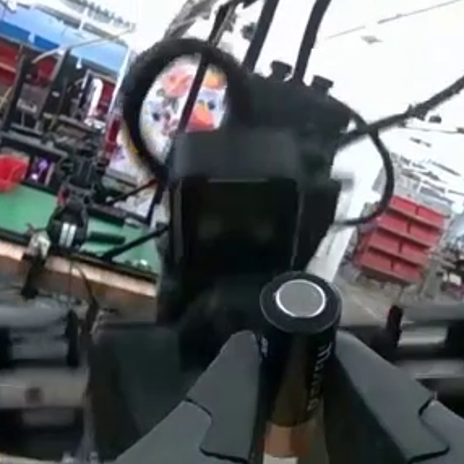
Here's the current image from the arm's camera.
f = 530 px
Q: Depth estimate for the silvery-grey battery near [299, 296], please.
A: about 92 millimeters
